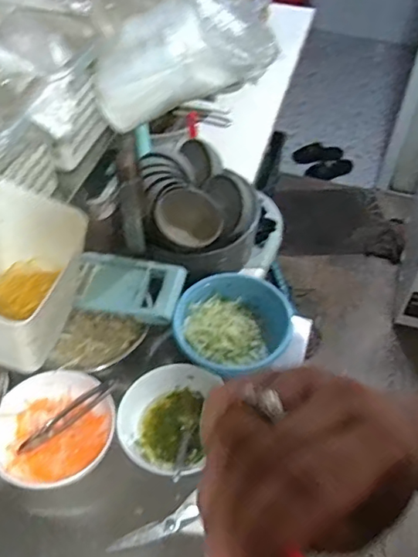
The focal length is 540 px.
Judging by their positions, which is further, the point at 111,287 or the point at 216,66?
the point at 111,287

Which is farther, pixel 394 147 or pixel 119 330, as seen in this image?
pixel 394 147

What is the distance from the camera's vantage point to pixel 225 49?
58.0 cm

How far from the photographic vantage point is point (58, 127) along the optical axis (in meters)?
0.536

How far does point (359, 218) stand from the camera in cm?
234.8

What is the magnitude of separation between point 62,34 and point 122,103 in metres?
0.099

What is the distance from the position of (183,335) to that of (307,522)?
709mm

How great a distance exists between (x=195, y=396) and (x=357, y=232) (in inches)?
67.81

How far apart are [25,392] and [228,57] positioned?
573 millimetres

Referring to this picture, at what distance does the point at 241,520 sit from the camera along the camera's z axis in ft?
0.597

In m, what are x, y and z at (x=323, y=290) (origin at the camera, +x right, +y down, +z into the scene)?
(0.473, 0.049, 2.197)

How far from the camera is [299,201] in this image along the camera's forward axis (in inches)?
97.64

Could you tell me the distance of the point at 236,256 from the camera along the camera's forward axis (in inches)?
40.85

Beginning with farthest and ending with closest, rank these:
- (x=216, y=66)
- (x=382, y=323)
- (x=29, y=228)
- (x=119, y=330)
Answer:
(x=382, y=323) > (x=119, y=330) > (x=216, y=66) > (x=29, y=228)

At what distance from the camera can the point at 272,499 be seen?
0.586 ft

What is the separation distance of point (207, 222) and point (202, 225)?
0.43 inches

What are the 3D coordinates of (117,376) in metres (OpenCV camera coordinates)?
(-0.163, 0.175, 0.949)

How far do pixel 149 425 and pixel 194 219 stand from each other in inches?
14.37

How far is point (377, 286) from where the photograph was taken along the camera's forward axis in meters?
1.973

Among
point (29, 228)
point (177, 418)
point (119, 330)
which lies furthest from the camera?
point (119, 330)

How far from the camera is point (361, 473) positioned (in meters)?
0.185

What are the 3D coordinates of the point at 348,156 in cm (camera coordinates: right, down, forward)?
(68.4, -59.6, 265.6)

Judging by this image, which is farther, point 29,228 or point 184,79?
point 184,79
